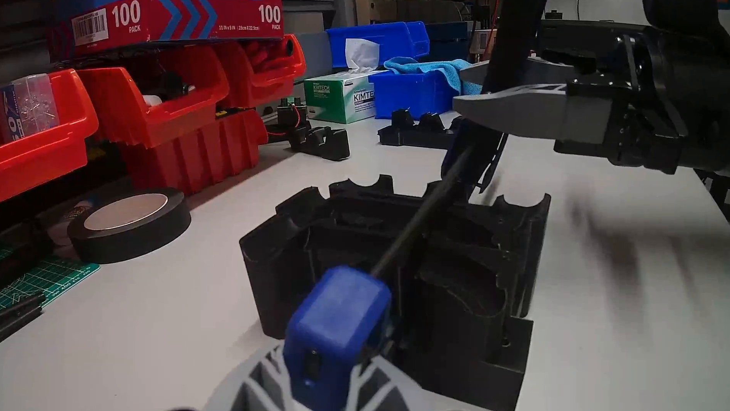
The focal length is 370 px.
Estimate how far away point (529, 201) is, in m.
0.31
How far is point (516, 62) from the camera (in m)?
0.20
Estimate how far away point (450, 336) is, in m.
0.14
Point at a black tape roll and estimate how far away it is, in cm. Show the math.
Pixel: (129, 224)
Endpoints: (73, 247), (187, 207)
Span in pixels = √((187 - 73)² + (247 - 207)²) = 121 px
Real span ≈ 10.3 cm
Depth = focal length · real span / span in pixels = 370 · 10.3 / 121 = 31.5 cm
